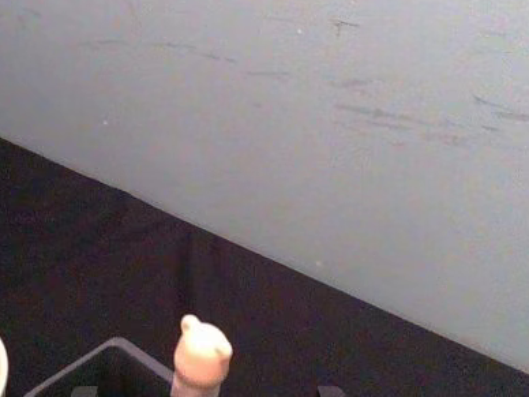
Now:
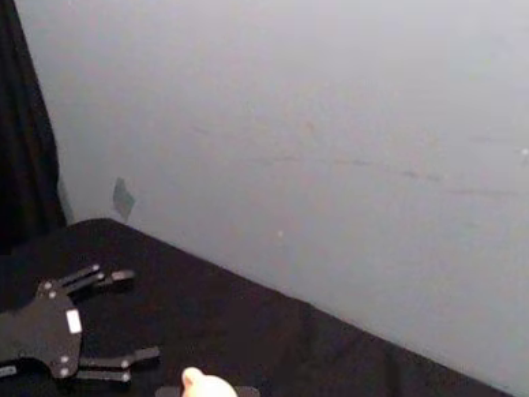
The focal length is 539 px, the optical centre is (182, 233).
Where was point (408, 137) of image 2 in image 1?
[210, 17]
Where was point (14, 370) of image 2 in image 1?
out of view
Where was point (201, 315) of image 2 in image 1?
[18, 198]
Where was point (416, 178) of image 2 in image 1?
[216, 59]
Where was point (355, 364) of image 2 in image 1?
[154, 240]
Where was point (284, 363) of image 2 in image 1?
[88, 238]
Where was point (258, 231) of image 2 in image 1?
[84, 120]
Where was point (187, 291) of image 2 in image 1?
[10, 177]
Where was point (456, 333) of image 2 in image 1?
[244, 213]
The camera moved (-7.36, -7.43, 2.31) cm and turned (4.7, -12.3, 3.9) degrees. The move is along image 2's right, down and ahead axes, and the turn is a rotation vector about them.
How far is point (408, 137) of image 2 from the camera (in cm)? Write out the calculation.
Match in image 1: (210, 17)
Lens distortion: small
With the camera's turn undone = (210, 17) rotated by (-4.7, 12.3, -3.9) degrees = (313, 56)
Disparity in x = 313 - 408 = -95 px
Pixels from centre = 313 - 182 = 131 px
Depth = (focal length * move right - pixels from centre * move ahead) / disparity = (539 * (-7.36) - 131 * 2.31) / (-95) = (-3967.04 - 302.61) / (-95) = -4269.65 / (-95) = 44.9 cm
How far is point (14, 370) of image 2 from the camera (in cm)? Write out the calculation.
Match in image 1: out of view, so can't triangulate
Estimated depth: about 37.7 cm
